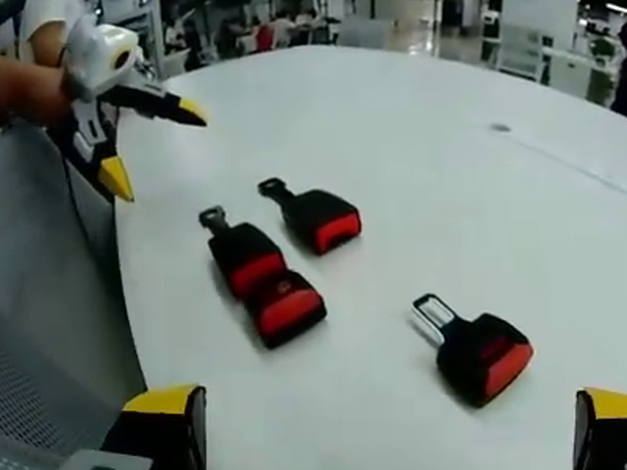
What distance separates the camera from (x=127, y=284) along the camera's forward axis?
305mm

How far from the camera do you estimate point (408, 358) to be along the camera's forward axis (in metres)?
0.210

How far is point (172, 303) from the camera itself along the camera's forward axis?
0.278 m

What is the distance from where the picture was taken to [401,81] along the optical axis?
817 mm

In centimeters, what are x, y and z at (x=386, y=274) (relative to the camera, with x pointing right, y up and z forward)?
(6.2, -3.3, 27.5)

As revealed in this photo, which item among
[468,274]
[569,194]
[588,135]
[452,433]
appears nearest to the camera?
[452,433]

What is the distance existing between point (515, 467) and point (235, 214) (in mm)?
355

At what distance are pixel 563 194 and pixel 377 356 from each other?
0.327 meters

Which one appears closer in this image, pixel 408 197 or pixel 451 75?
pixel 408 197

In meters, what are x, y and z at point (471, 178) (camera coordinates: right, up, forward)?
(0.197, 0.072, 0.380)

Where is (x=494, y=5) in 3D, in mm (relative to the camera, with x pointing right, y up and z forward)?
(2684, 3745, 3777)

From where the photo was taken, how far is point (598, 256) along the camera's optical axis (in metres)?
0.244

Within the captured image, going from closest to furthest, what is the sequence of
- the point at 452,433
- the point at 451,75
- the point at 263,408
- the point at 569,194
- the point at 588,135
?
1. the point at 452,433
2. the point at 263,408
3. the point at 569,194
4. the point at 588,135
5. the point at 451,75

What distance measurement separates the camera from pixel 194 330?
0.253 m

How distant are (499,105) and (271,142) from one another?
51.7 cm

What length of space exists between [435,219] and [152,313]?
0.291 m

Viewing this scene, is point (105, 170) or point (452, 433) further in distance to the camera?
point (105, 170)

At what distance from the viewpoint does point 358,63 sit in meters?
1.079

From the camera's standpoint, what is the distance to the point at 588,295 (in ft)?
0.700

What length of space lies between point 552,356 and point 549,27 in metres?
5.582

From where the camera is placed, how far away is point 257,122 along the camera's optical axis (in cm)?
63.2

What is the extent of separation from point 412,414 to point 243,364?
0.121 m

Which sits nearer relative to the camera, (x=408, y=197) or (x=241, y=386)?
(x=241, y=386)
